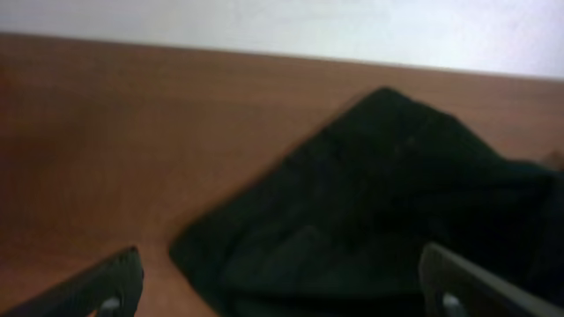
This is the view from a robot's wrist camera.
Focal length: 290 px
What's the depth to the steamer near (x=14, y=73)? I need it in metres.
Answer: not found
Could you tell me how far apart the garment near (x=379, y=202) and pixel (x=221, y=189) really are? I need it in metres.
Answer: 0.205 m
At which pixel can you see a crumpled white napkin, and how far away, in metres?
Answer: crumpled white napkin not found
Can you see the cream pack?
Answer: no
